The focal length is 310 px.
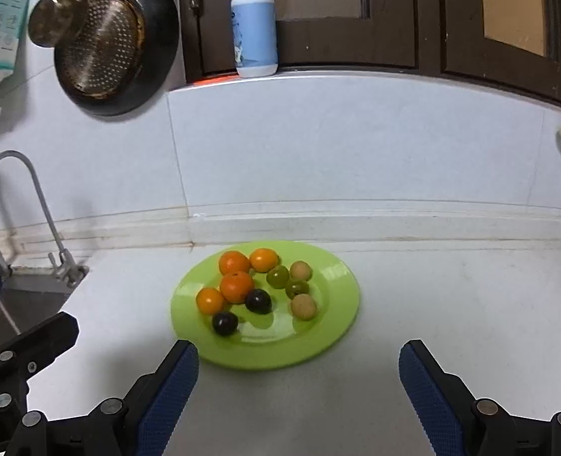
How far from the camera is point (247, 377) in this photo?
0.270 meters

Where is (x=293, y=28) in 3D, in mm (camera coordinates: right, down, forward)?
(14, -306, 402)

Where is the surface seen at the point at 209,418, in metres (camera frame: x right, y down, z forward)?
(-0.065, 0.166, 0.231)

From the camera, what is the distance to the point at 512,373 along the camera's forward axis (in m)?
0.225

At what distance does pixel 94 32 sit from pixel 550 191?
2.542ft

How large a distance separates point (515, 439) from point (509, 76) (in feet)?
1.871

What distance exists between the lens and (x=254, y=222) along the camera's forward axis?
0.473 m

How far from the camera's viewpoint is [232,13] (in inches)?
13.81

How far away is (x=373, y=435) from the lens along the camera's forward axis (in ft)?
0.669

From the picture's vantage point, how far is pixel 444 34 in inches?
14.66

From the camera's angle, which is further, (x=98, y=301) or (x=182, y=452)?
(x=98, y=301)

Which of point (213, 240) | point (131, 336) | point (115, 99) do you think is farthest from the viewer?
point (213, 240)

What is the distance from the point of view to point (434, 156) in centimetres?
40.9

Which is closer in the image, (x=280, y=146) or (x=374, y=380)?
(x=374, y=380)

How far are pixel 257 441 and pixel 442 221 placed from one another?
40.7 centimetres

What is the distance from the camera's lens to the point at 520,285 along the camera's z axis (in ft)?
1.112

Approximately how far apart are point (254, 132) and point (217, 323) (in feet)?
0.855

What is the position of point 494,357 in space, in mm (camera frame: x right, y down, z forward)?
(227, 132, 249)

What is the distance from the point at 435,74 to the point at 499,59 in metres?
0.134

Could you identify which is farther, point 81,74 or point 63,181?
point 63,181

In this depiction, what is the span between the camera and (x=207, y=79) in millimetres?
438

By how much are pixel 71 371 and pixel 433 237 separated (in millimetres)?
547

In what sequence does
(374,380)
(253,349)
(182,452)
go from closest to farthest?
(182,452)
(374,380)
(253,349)
